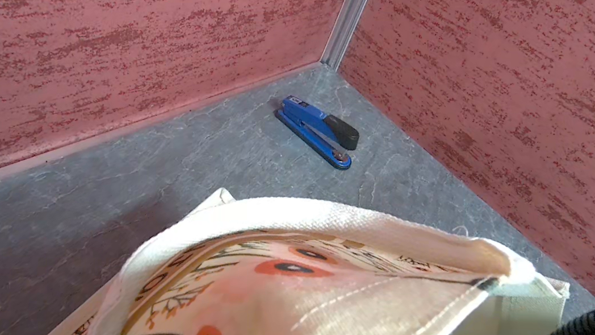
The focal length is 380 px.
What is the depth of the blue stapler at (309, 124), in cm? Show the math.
True size ≈ 13.6 cm
Endpoints: (282, 106), (347, 149)
Size in the image = √((347 − 282)² + (149 − 106)²) = 78 px
Depth = focal length × true size ÷ size in the image = 380 × 13.6 ÷ 78 = 66.3 cm
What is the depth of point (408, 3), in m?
0.74
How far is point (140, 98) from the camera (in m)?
0.56
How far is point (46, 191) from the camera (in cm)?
45.5
